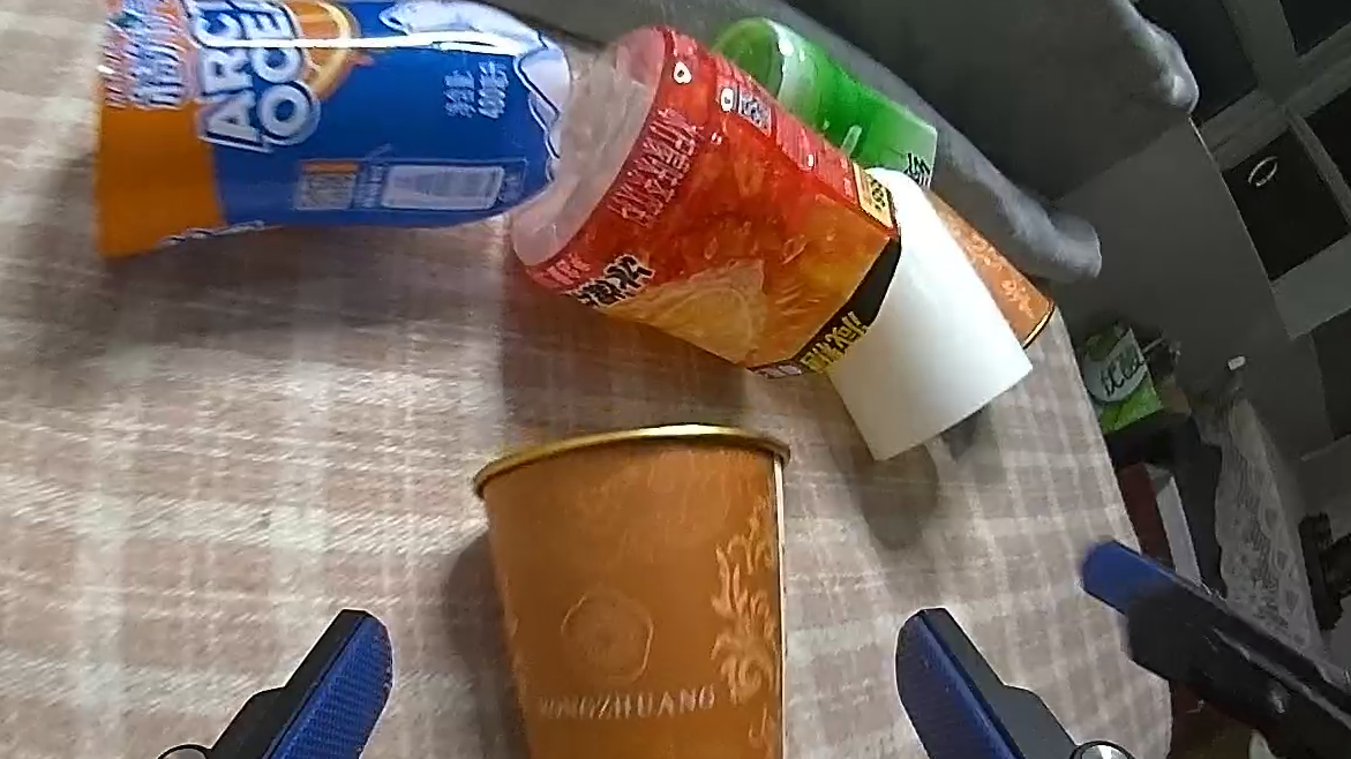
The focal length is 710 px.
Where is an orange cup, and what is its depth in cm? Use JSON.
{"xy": [636, 549], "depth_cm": 12.4}
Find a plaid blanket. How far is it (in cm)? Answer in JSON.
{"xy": [46, 502], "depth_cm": 11.6}
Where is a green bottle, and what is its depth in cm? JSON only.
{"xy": [796, 69], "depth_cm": 25.6}
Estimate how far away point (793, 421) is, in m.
0.263
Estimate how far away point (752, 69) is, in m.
0.265
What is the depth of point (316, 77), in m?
0.132
